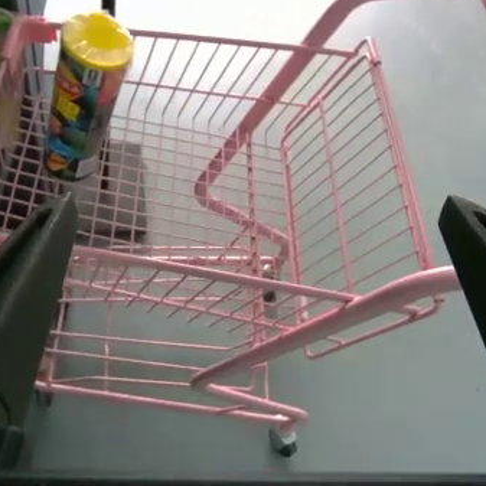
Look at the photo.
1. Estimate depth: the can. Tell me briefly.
Its depth is about 17 inches.
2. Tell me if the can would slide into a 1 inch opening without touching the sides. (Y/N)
N
